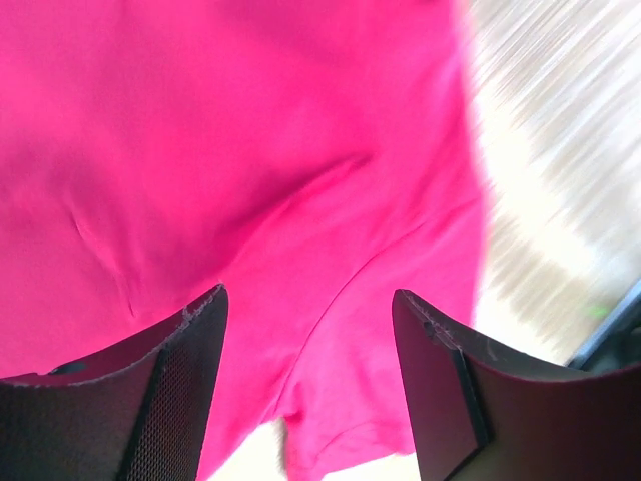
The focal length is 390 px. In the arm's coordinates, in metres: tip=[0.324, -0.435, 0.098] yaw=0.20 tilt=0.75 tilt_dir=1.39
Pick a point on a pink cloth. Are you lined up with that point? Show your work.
Pink cloth: at (267, 147)
Spot straight below the gripper: (268, 250)
Gap right in the image ~ 0.000 m
Gap up in the image ~ 0.055 m
Image right, in the arm's axes = (cos(yaw), sin(yaw)) = (cos(0.20), sin(0.20)) = (0.980, 0.199)
Image up, in the arm's axes = (-sin(yaw), cos(yaw)) = (-0.199, 0.980)
Move = gap right * image right + gap up * image up = 0.000 * (0.980, 0.199) + 0.055 * (-0.199, 0.980) = (-0.011, 0.054) m
Goal = tip + move = (0.324, -0.435) + (-0.011, 0.054) = (0.313, -0.381) m
Length of the move = sqrt((-0.011)**2 + 0.054**2) = 0.055 m
Lined up (within 0.02 m)? 0.055 >= 0.02, so no
